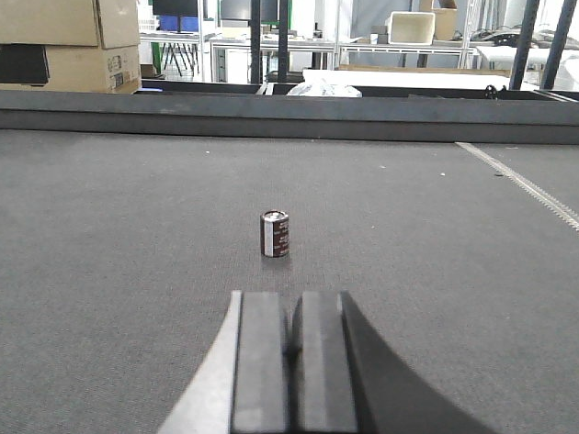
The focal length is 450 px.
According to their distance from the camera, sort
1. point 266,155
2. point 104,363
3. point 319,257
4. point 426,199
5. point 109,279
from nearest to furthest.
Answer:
point 104,363 < point 109,279 < point 319,257 < point 426,199 < point 266,155

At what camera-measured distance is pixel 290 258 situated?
0.467 meters

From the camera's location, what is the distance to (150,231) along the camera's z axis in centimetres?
51.6

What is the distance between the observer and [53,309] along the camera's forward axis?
0.382 metres

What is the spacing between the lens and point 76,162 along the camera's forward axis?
73.0cm

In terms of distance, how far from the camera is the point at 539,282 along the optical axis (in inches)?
17.40

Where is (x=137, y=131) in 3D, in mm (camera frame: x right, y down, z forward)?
(-304, -171, 906)

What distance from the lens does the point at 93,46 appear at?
34.38 inches

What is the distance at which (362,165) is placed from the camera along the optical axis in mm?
758

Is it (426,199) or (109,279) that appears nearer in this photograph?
(109,279)

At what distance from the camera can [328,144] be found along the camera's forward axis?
870 millimetres

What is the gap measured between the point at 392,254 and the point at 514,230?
0.171m

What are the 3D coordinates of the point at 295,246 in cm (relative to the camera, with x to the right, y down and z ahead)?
(0.6, 3.2, 49.3)

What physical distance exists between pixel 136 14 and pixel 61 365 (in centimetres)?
98.7

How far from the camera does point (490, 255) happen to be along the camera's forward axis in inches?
19.13

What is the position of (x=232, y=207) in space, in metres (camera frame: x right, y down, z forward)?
(-0.074, -0.012, 0.584)

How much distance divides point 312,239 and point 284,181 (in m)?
0.195

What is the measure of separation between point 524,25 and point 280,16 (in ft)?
3.271

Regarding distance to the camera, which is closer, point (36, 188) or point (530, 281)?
point (530, 281)

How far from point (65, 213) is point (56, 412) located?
0.323 m

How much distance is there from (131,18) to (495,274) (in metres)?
0.973

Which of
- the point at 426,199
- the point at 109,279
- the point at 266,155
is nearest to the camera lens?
the point at 109,279

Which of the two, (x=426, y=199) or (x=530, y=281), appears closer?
(x=530, y=281)
